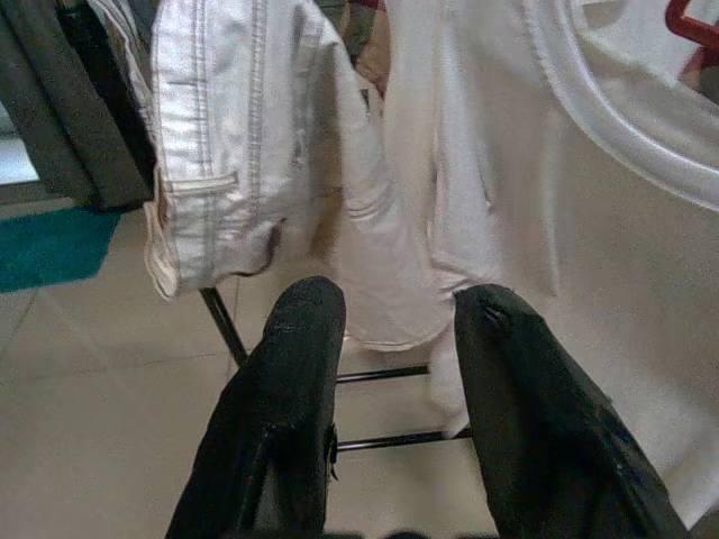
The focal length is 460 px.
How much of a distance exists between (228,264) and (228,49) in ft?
0.593

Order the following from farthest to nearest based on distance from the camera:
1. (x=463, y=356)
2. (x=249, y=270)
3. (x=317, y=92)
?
(x=249, y=270) > (x=317, y=92) > (x=463, y=356)

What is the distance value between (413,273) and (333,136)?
0.505 ft

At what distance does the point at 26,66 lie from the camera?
1033 mm

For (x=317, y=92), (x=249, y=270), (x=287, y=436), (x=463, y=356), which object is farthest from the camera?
(x=249, y=270)

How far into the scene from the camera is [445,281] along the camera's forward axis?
46.3 cm

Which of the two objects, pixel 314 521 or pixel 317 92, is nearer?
pixel 314 521

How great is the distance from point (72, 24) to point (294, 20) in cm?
20.8

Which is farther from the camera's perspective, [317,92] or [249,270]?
[249,270]

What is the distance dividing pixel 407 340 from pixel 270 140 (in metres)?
0.258

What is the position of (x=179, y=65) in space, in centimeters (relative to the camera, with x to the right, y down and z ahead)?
(-11.9, -13.3, 29.6)

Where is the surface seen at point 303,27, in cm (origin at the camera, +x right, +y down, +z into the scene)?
(-3.7, -15.3, 28.7)

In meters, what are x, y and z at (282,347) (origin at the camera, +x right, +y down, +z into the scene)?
(-0.012, 0.012, 0.071)

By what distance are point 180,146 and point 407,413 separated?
25.61 inches

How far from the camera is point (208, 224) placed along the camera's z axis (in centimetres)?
35.9

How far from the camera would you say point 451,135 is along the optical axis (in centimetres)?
39.4

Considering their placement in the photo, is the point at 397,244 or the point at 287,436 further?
the point at 397,244

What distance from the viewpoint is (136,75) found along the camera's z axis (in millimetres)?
393

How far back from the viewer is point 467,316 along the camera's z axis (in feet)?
0.298

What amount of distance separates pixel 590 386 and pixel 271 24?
0.964ft

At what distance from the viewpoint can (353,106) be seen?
1.049ft

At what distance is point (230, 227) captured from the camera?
0.372 meters

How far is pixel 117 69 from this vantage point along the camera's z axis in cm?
39.1
